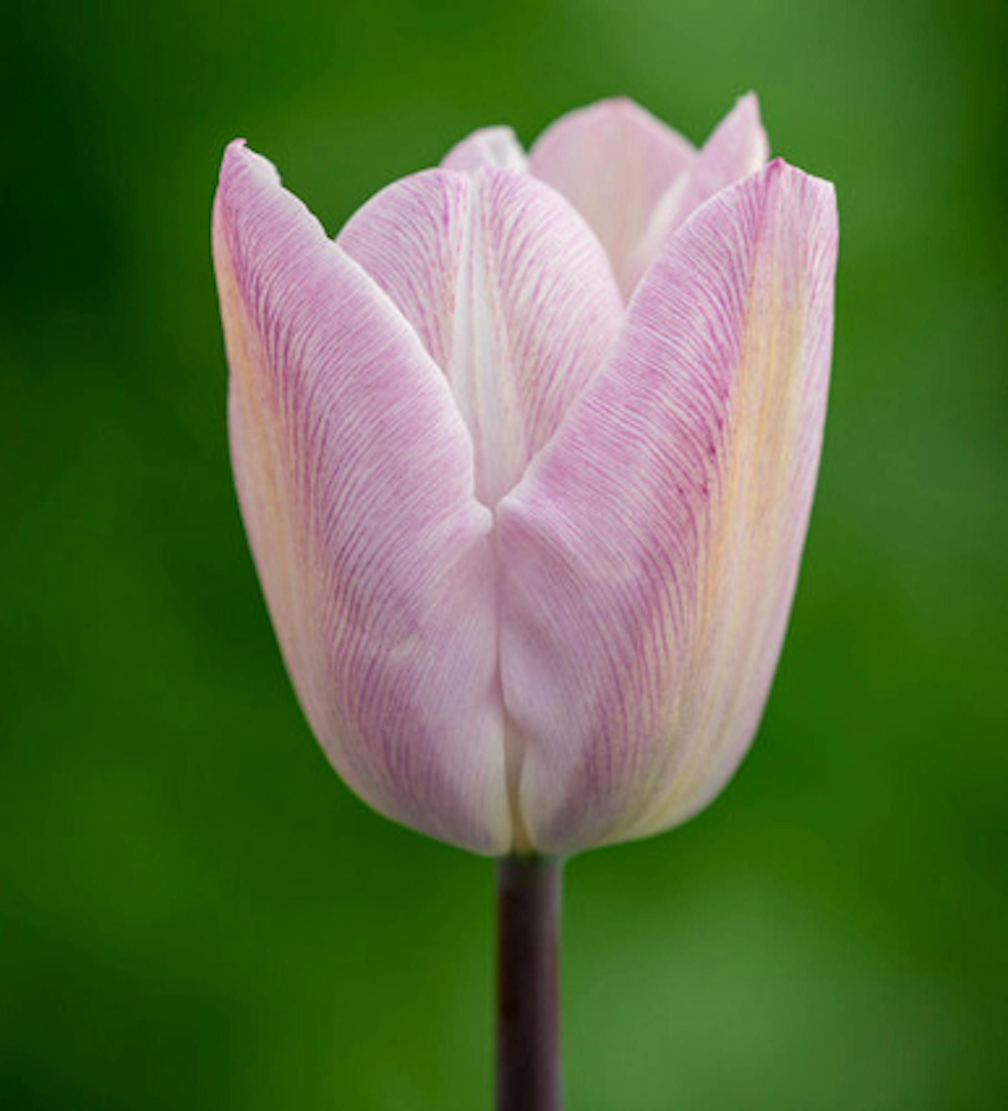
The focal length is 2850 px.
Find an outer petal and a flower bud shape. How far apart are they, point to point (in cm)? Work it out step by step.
Outer petal: at (358, 515), depth ≈ 23.3 cm
Flower bud shape: at (535, 466), depth ≈ 23.5 cm
Gap in the image plane ≈ 1.5 cm
Depth gap = 23.5 - 23.3 = 0.2 cm
Straight-line distance = √(gap in the image plane² + depth gap²) = √(1.5² + 0.2²) = 1.5 cm
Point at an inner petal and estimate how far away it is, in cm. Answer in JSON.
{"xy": [495, 302], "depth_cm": 24.1}
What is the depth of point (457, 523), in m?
0.236
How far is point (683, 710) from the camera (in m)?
0.240
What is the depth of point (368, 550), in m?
0.234
